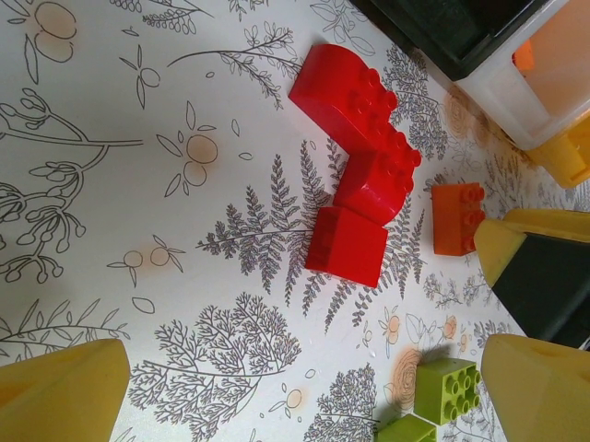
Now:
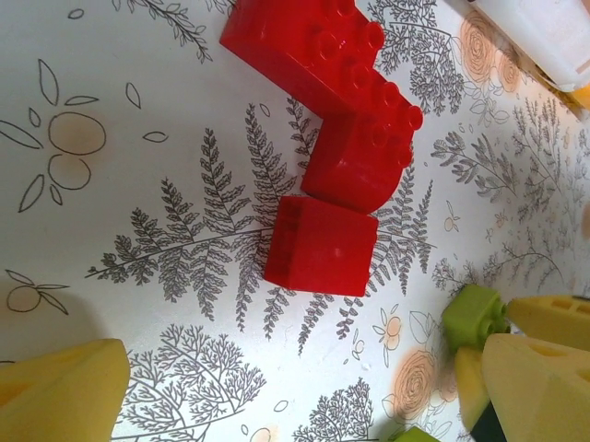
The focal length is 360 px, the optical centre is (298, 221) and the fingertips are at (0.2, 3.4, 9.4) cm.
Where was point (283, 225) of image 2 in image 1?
[322, 228]
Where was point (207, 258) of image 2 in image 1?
[270, 246]
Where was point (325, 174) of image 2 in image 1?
[353, 193]
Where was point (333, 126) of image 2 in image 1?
[358, 160]
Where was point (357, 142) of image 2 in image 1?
[377, 171]
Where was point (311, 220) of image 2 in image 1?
[344, 224]
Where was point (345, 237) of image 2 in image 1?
[366, 240]
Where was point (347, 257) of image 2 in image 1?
[367, 255]
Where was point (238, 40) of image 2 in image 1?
[300, 96]
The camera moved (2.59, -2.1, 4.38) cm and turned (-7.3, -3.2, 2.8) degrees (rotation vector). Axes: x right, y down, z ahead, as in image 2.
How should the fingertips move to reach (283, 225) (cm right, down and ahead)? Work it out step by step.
Match in image 1: (322, 228)
Lens distortion: small
With the camera's turn undone = (322, 228) rotated by (7.3, 3.2, -2.8) degrees = (342, 180)
Shift in x = 342 - 283 = 59 px
Pixels from centre = 342 - 298 = 44 px
Depth = (focal length · move right - pixels from centre · move ahead) / shift = (360 · 2.59 - 44 · 4.38) / 59 = (932.4 - 192.72) / 59 = 739.68 / 59 = 12.5 cm
Right of the camera = (x - centre x) · depth / focal length = (283 - 298) · 12.5 / 360 = -0.5 cm
Down from the camera = (y - centre y) · depth / focal length = (225 - 221) · 12.5 / 360 = 0.1 cm
Offset = (right, down, depth) - fingertips = (-0.5, 0.1, 12.5) - (0.2, 3.4, 9.4) = (-0.7, -3.3, 3.1) cm
Is that point where the fingertips would close? no
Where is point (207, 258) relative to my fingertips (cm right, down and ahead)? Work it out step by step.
Match in image 1: (270, 246)
Lens distortion: small
With the camera's turn undone = (270, 246) rotated by (7.3, 3.2, -2.8) degrees = (290, 201)
Shift in x = 290 - 207 = 83 px
Pixels from centre = 290 - 298 = -8 px
Depth = (focal length · move right - pixels from centre · move ahead) / shift = (360 · 2.59 - (-8) · 4.38) / 83 = (932.4 - (-35.04)) / 83 = 967.44 / 83 = 11.7 cm
Right of the camera = (x - centre x) · depth / focal length = (207 - 298) · 11.7 / 360 = -3.0 cm
Down from the camera = (y - centre y) · depth / focal length = (258 - 221) · 11.7 / 360 = 1.2 cm
Offset = (right, down, depth) - fingertips = (-3.0, 1.2, 11.7) - (0.2, 3.4, 9.4) = (-3.2, -2.2, 2.3) cm
Is that point where the fingertips would close? no
